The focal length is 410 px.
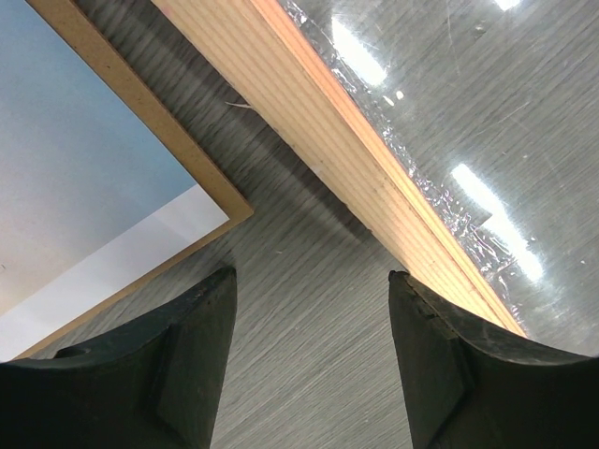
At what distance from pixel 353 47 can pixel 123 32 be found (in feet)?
0.194

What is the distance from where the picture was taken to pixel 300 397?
8.04 inches

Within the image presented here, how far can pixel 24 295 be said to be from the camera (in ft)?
0.441

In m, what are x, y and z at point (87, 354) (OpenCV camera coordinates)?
(-0.036, 0.022, 0.070)

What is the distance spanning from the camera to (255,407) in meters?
0.202

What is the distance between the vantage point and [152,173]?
118mm

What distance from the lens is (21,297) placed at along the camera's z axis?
135 mm

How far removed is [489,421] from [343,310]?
0.369ft

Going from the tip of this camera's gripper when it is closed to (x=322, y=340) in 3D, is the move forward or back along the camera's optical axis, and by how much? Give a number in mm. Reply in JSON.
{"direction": "forward", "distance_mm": 33}

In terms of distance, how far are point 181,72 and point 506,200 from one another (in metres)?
0.126

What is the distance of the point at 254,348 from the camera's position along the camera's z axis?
0.176 m

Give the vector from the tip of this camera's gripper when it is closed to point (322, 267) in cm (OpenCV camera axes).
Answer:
(0.5, -0.2, 0.7)

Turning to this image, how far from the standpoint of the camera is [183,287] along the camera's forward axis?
150 mm

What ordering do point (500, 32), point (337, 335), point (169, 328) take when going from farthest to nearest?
point (337, 335), point (500, 32), point (169, 328)

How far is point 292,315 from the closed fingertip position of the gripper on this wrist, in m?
0.029

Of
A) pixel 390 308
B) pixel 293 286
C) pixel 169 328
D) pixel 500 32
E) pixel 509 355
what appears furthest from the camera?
pixel 293 286

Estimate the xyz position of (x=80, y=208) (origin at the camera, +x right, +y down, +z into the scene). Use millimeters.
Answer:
(-64, -5, 121)

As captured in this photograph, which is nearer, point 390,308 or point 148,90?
point 148,90

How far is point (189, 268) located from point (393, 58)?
0.097 m

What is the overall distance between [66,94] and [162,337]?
6.6 centimetres

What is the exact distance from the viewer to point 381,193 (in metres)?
0.117

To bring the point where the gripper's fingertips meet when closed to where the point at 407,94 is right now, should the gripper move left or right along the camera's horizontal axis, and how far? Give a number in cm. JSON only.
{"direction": "right", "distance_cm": 2.9}

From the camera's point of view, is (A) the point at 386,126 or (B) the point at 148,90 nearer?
(B) the point at 148,90

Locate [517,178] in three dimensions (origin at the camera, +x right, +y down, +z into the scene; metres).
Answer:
(0.083, -0.018, 0.149)

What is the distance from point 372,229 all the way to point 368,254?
3.3 cm

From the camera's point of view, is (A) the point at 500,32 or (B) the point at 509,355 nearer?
(B) the point at 509,355

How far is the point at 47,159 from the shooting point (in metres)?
0.112
